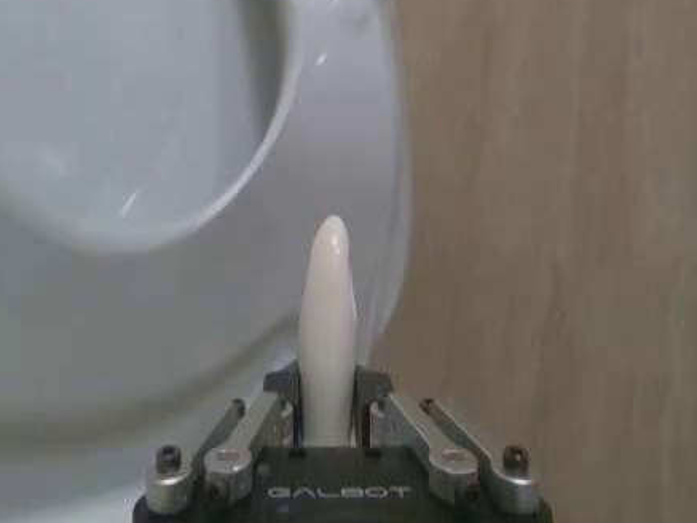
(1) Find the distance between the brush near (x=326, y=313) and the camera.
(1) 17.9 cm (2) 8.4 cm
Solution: (1) 17.9 cm
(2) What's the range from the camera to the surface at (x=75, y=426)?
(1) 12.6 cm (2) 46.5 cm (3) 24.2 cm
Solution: (3) 24.2 cm
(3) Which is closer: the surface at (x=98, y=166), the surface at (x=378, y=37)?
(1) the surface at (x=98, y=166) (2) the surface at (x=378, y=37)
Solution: (1) the surface at (x=98, y=166)
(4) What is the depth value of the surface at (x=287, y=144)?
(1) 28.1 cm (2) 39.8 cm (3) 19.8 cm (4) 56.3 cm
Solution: (1) 28.1 cm
